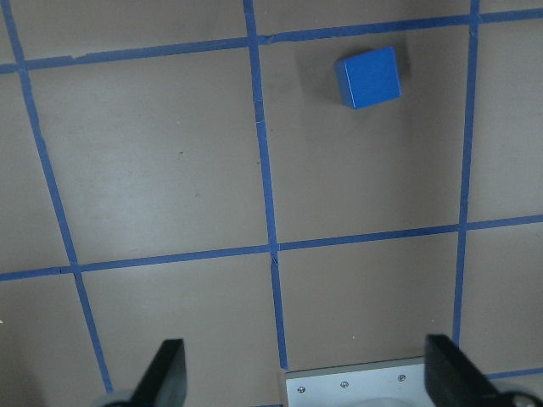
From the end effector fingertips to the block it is 30.1 centimeters.
